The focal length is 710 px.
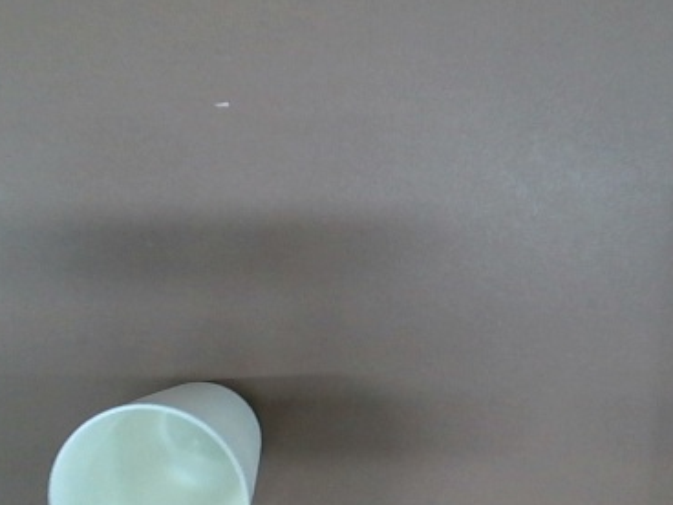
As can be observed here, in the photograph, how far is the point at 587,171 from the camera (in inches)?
12.61

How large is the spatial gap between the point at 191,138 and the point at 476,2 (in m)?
0.142

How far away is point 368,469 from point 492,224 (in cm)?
13.1

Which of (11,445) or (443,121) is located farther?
(11,445)

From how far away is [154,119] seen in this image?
337 mm

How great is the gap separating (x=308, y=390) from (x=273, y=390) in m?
0.017

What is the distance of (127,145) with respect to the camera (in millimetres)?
339

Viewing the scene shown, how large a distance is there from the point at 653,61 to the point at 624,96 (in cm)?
2.0

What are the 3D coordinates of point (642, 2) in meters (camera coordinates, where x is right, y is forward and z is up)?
(0.136, 0.315, 0.111)

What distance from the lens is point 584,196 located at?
321mm

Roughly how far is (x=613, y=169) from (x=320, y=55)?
142 mm

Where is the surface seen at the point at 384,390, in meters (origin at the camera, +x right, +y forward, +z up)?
(0.023, 0.333, -0.066)

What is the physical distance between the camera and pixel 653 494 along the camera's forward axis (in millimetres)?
323

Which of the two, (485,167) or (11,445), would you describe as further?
(11,445)

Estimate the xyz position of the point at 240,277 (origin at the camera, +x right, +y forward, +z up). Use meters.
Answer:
(-0.044, 0.337, -0.012)

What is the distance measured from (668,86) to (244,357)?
0.759ft

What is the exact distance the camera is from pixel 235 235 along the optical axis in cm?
33.6

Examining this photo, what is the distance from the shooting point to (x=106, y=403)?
34.5 cm

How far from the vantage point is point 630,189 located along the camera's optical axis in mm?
319

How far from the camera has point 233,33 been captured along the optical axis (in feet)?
1.090
